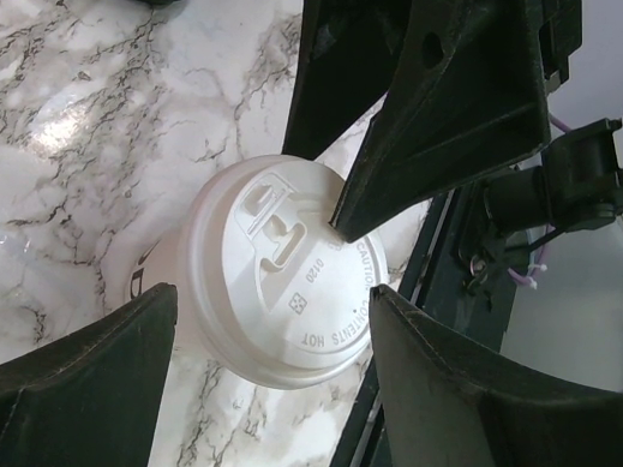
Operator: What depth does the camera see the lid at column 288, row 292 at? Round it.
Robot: around 17 cm
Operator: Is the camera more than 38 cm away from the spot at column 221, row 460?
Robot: no
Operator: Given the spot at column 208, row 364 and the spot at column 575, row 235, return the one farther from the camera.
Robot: the spot at column 575, row 235
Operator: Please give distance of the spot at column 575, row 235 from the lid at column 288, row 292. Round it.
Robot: around 66 cm
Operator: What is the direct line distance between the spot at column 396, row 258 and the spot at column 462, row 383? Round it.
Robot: around 34 cm
